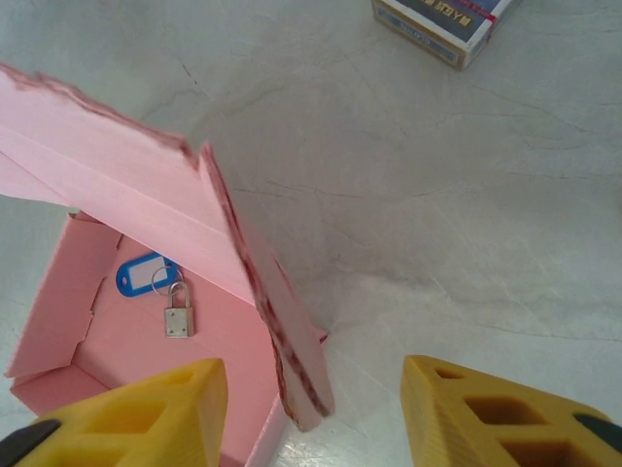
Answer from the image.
From the camera's view, to reach the box located at (452, 29), which way must the small silver metal padlock located at (178, 318) travel horizontally?
right
In the camera view, which way is the blue plastic key tag located at (152, 271) from the box located at (452, 29): left or right?
left
Relative to where the box located at (452, 29) is in the frame, is the blue plastic key tag located at (152, 271) up or down?
down
